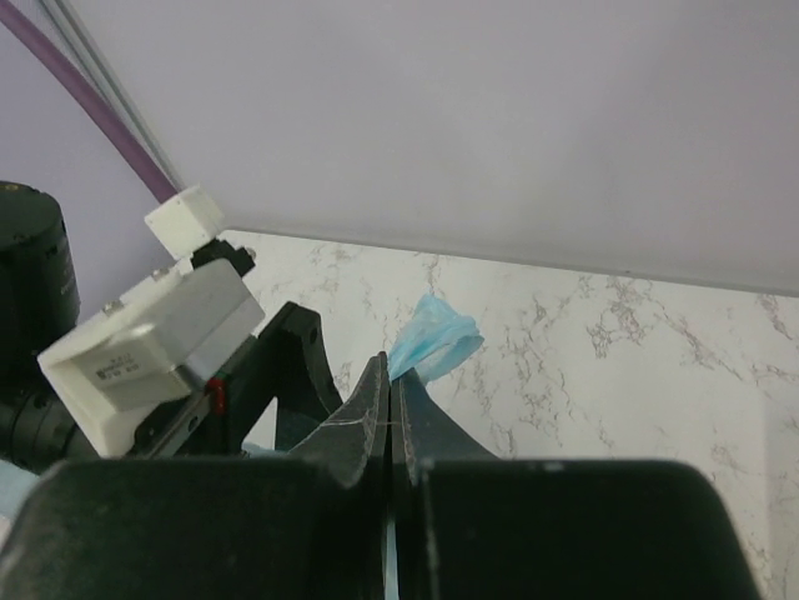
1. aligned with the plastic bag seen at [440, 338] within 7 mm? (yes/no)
No
